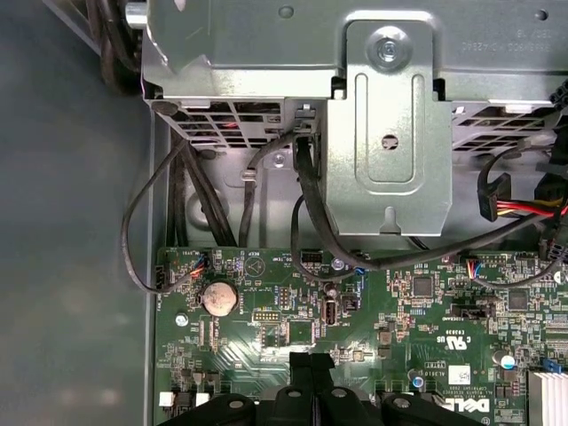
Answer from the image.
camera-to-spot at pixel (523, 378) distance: 21cm
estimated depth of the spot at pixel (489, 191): 17cm
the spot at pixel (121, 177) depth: 17cm
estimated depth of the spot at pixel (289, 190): 23cm
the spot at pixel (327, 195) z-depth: 13cm
